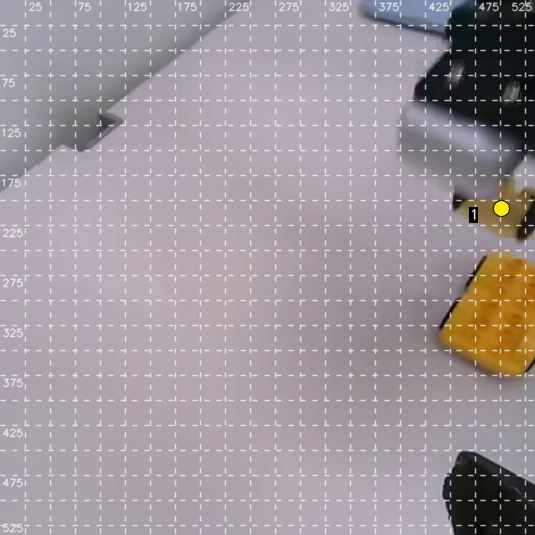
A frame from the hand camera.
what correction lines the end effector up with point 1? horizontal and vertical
15.9 centimetres right and 0.4 centimetres up
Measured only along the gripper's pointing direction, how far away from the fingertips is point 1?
Approx. 18.5 centimetres
